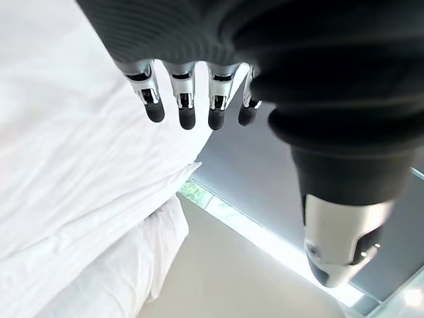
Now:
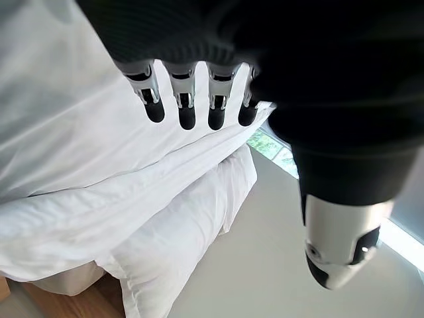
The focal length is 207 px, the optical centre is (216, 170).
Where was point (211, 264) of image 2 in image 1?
out of view
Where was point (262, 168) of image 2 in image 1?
[193, 218]
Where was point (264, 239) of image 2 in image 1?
[198, 297]
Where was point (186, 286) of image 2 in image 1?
out of view
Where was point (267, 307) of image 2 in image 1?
out of view
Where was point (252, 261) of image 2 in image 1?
out of view
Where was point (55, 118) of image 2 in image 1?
out of view
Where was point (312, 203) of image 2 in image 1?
on the gripper
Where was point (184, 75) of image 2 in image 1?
on the gripper
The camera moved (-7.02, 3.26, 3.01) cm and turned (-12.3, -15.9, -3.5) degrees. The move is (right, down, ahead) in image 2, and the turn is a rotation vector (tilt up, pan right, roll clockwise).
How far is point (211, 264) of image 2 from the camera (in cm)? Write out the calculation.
Match in image 1: out of view, so can't triangulate
Depth ≈ 87.2 cm
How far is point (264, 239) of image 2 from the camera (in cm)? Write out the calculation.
Match in image 1: (198, 297)
Lens distortion: small
Without the rotation = (198, 297) rotated by (12.3, 15.9, 3.5) degrees = (249, 243)
Disparity in x = 249 - 264 = -15 px
Pixels from centre = 249 - 216 = 33 px
Depth = (focal length × move right - pixels from centre × move ahead) / disparity = (207 × (-7.02) - 33 × 3.01) / (-15) = (-1453.14 - 99.33) / (-15) = -1552.47 / (-15) = 103.5 cm
